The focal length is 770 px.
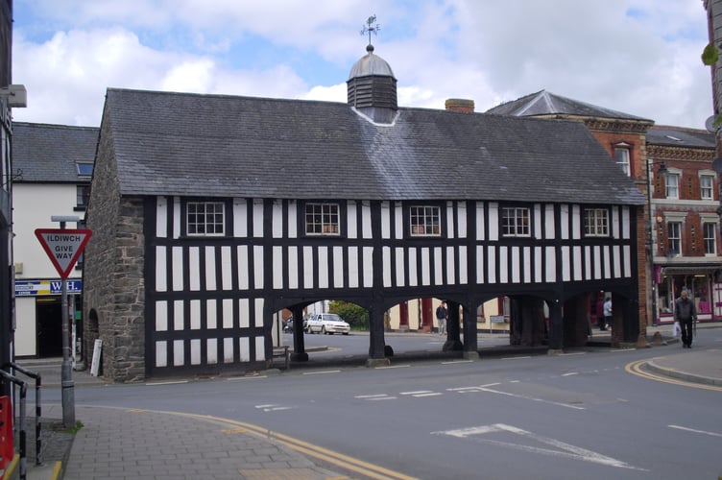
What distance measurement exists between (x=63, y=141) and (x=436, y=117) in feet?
60.2

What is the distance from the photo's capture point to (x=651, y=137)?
43781 millimetres

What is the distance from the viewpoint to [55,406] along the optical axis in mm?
15148

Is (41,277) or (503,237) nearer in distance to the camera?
(503,237)

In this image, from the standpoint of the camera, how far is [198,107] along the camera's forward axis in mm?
25125

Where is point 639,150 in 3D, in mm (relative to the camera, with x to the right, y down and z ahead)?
(14193, -4568, 39031)

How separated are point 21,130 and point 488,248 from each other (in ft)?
74.1

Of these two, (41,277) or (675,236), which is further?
(675,236)

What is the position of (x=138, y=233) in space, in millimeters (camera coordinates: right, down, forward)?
(-6167, -173, 21281)

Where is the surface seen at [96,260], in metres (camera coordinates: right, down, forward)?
(-8.73, 0.68, 25.33)

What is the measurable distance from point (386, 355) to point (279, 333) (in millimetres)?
7768

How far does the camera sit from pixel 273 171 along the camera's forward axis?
23.5 meters

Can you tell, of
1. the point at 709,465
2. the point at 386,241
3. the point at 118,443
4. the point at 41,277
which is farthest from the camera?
the point at 41,277

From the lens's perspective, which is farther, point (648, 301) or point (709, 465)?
point (648, 301)

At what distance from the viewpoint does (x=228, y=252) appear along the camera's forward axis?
73.0 feet

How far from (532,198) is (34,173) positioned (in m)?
21.8

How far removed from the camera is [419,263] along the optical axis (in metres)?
24.5

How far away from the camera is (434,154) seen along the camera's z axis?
26.5 metres

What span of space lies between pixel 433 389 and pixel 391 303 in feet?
26.4

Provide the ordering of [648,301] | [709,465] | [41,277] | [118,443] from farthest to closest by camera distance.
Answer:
[648,301], [41,277], [118,443], [709,465]

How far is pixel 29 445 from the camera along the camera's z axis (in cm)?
973

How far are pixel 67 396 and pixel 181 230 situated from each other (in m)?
10.8

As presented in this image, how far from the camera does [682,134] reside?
4638 centimetres
